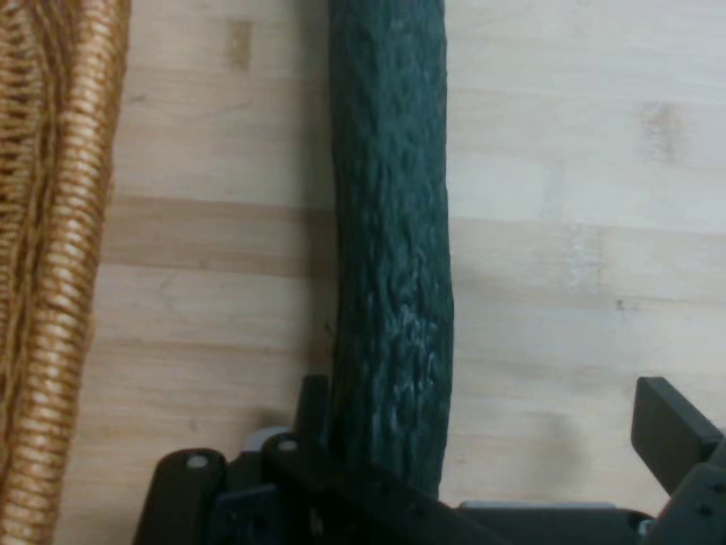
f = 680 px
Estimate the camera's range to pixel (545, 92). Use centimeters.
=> 24.8 cm.
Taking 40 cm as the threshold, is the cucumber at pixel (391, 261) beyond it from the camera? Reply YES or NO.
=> NO.
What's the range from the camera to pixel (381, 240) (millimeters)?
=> 170 mm.
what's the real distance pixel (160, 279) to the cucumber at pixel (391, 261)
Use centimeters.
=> 9.2 cm.
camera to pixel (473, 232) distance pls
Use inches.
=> 9.2 in.
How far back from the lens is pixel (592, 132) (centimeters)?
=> 24.5 cm.
